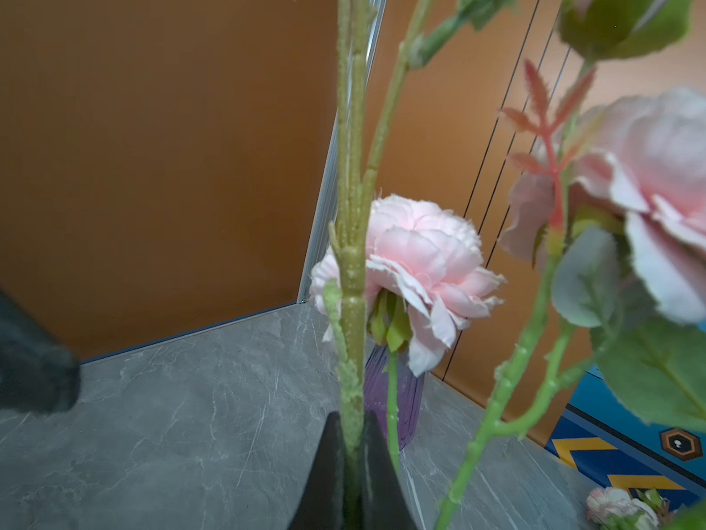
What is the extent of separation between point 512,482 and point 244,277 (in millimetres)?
603

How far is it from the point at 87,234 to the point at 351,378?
52.7 cm

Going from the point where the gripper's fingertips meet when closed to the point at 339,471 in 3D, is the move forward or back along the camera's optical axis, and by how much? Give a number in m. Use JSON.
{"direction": "back", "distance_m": 0.025}

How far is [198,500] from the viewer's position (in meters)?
0.319

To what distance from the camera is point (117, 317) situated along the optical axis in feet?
1.655

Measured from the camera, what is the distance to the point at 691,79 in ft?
1.343

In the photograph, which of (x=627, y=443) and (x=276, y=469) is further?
(x=627, y=443)

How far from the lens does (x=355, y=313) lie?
0.245ft

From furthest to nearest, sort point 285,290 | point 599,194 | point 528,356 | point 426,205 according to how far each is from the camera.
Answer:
point 285,290
point 426,205
point 528,356
point 599,194

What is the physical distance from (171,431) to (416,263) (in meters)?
0.419

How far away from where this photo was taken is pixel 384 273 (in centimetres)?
10.3

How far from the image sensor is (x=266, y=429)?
416 mm

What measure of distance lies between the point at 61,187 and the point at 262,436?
409mm

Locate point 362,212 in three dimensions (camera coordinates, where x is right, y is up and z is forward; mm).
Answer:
(2, 12, 72)

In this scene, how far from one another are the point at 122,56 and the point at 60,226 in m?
0.230

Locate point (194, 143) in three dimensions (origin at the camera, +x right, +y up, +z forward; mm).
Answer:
(-267, 191, 494)

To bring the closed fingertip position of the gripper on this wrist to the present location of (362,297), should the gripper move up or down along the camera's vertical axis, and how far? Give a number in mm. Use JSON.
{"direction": "up", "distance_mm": 40}

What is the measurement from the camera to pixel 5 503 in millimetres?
275

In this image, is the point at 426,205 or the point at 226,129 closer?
the point at 426,205

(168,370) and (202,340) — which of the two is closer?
(168,370)

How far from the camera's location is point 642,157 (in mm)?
69

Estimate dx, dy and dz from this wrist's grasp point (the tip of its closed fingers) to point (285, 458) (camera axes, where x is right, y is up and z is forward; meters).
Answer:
(-0.085, -0.182, 0.290)

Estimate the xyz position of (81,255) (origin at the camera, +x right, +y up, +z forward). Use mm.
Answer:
(-398, 13, 433)

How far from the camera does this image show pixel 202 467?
13.71 inches

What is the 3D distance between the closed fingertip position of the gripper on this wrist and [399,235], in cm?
6.0

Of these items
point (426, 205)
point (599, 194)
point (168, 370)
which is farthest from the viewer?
point (168, 370)

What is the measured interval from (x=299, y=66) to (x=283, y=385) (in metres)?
0.571
